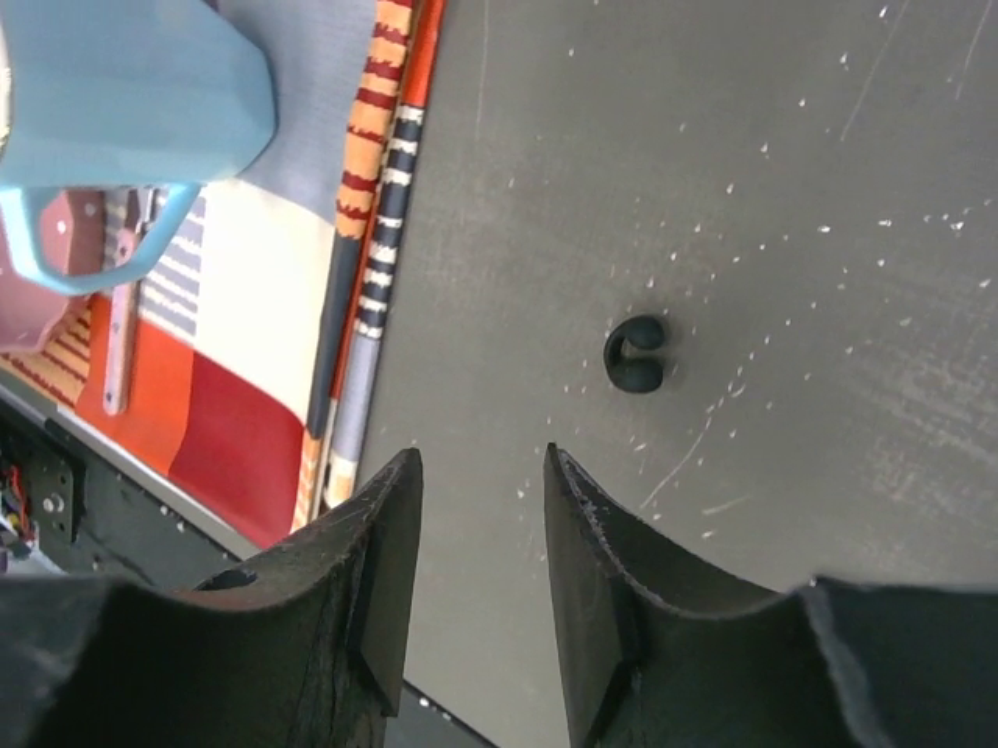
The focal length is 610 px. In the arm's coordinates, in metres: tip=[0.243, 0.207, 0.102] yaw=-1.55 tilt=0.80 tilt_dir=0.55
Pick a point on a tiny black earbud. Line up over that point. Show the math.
Tiny black earbud: pixel (635, 370)
Where the gripper would land: (599, 389)
Error right in the picture ≈ 0.015 m
Error up in the picture ≈ 0.011 m
Picture right, in the arm's axes = (cos(yaw), sin(yaw)) = (cos(-1.55), sin(-1.55)) = (0.021, -1.000)
Picture up, in the arm's axes = (-sin(yaw), cos(yaw)) = (1.000, 0.021)
Move = error right × picture right + error up × picture up = 0.015 × (0.021, -1.000) + 0.011 × (1.000, 0.021) = (0.011, -0.015) m
Target = tip + move = (0.243, 0.207) + (0.011, -0.015) = (0.254, 0.192) m
Length of the move = √(0.011² + (-0.015)²) = 0.019 m
Lined up before the move (within 0.02 m)? 0.019 < 0.02, so yes
